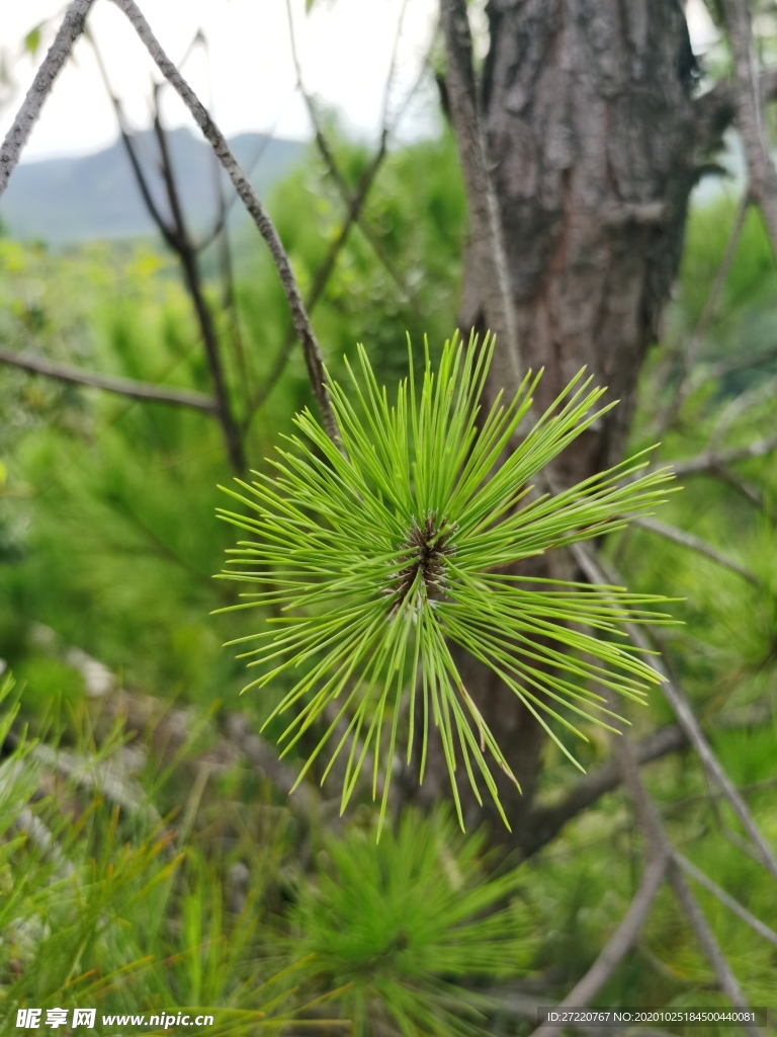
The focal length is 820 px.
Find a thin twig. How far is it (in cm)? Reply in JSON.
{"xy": [200, 304], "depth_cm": 58.1}
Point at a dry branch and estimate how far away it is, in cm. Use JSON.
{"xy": [677, 876], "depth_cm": 51.3}
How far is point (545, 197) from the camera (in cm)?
55.0
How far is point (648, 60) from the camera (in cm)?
53.2
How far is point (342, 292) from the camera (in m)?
0.762
